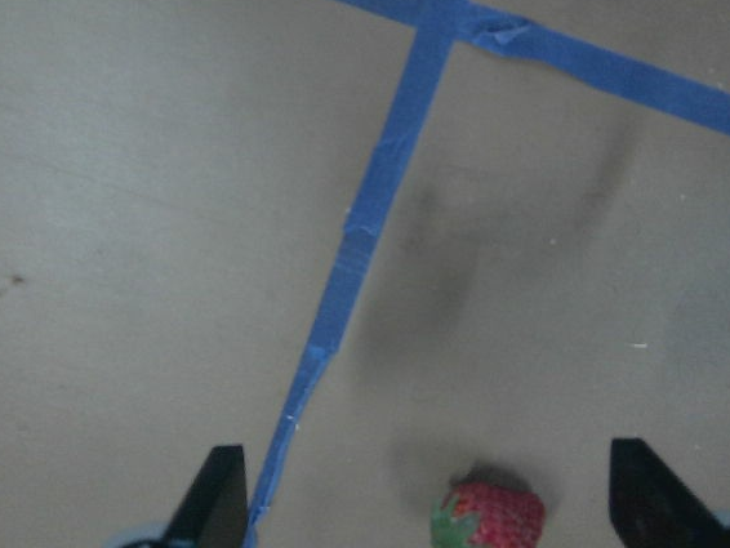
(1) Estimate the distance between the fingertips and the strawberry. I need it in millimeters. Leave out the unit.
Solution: 34
